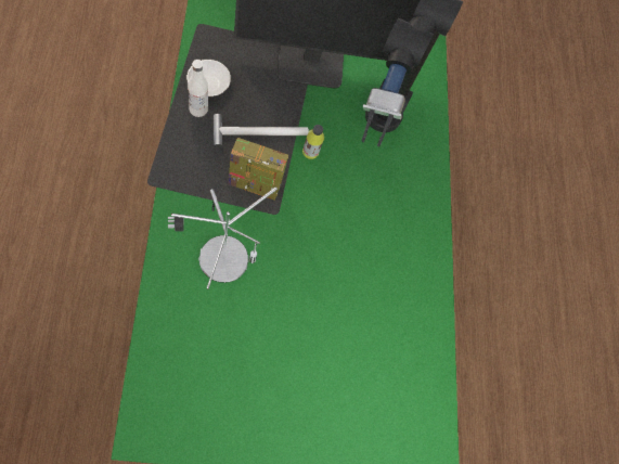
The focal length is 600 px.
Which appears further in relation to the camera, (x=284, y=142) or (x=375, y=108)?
(x=284, y=142)

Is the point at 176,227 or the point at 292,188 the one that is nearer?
the point at 176,227

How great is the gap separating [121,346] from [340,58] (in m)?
1.361

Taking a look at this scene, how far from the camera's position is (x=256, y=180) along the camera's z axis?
1749 mm

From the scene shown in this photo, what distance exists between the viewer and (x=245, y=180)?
177.0cm

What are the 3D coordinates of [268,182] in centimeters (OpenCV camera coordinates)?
(-12.1, -14.4, 174.0)

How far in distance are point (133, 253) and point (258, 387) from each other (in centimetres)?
105.8

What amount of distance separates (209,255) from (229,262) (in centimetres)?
6.1

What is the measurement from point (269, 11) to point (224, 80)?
268 mm

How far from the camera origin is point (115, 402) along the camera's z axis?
220.5 cm

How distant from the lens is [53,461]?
209.6 centimetres

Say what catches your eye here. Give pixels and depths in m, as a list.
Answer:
- monitor (320, 17): 1.828 m
- box (256, 168): 1.684 m
- hammer (250, 131): 1.882 m
- bottle (197, 91): 1.771 m

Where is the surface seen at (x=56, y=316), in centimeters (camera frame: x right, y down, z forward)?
(-100.1, 33.3, 228.4)

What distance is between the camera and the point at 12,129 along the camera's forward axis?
2542 millimetres

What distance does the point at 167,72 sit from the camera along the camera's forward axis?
277.6 cm

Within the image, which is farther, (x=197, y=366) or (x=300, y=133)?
(x=300, y=133)

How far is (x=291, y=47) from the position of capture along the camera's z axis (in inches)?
80.41

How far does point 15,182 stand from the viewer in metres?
2.456
